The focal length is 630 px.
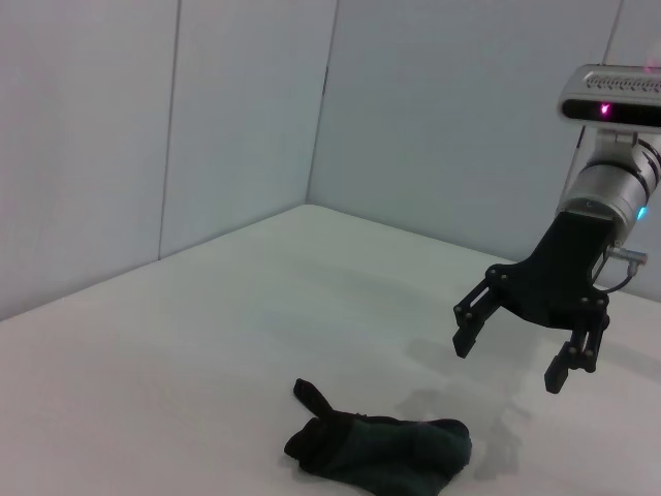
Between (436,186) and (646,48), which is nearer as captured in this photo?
(646,48)

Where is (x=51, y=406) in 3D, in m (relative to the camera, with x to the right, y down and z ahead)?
(-0.194, 0.111, 0.453)

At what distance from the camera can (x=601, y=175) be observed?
51.2 cm

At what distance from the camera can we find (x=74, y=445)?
0.419m

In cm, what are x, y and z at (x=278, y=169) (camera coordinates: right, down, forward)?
(-6.7, -11.9, 92.8)

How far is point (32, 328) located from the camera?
0.546 m

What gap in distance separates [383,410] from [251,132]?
44.2 centimetres

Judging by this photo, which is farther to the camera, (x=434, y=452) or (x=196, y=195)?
(x=196, y=195)

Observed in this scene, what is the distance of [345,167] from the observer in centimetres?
100.9

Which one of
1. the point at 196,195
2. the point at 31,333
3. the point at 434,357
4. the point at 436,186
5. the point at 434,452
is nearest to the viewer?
the point at 434,452

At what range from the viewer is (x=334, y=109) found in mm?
987

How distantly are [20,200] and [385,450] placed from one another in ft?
1.188

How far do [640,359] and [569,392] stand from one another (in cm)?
15.3

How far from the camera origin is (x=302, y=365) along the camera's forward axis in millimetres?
564

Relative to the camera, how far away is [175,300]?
64.0 centimetres

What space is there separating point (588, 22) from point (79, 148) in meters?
0.649

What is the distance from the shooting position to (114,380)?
495mm

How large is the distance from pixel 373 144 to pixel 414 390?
0.510m

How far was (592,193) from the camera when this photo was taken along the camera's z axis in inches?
19.60

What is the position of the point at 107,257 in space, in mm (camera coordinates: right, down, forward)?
(-222, 7, 651)

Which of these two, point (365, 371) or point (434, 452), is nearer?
point (434, 452)

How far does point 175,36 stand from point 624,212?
0.448 meters

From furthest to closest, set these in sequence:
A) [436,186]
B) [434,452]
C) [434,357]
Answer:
1. [436,186]
2. [434,357]
3. [434,452]
